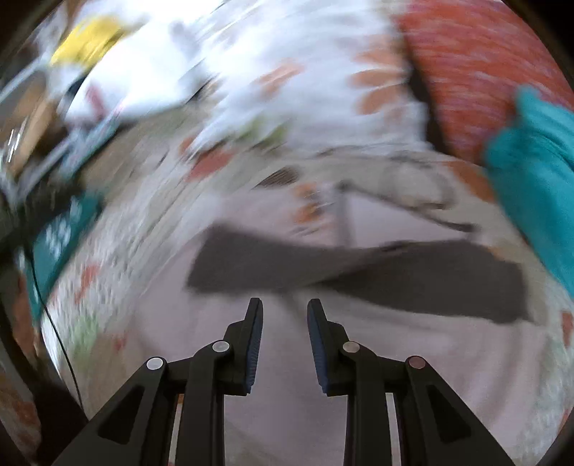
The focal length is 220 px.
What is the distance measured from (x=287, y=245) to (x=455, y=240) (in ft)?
0.593

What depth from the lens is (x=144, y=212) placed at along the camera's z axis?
0.306m

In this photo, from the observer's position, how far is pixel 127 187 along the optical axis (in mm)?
356

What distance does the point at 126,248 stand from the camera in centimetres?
26.6

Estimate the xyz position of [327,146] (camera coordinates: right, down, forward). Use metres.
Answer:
(0.065, -0.152, 0.309)

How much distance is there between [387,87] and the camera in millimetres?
232

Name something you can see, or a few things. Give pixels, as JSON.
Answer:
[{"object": "dark brown ribbed band", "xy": [358, 272]}, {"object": "pink cloth", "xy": [430, 358]}]

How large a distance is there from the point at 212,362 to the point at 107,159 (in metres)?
0.640

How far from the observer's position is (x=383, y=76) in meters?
0.219

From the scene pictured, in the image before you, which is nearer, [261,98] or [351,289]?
[351,289]

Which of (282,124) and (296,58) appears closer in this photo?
(296,58)

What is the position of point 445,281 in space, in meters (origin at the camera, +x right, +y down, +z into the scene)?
(0.146, 0.033, 0.159)

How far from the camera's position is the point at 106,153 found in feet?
1.367

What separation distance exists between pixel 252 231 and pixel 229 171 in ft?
0.435

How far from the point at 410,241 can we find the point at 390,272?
1.64 inches

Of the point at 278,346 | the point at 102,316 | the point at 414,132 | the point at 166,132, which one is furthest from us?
the point at 166,132

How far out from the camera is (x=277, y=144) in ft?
1.091

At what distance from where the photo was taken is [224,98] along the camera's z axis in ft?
1.096
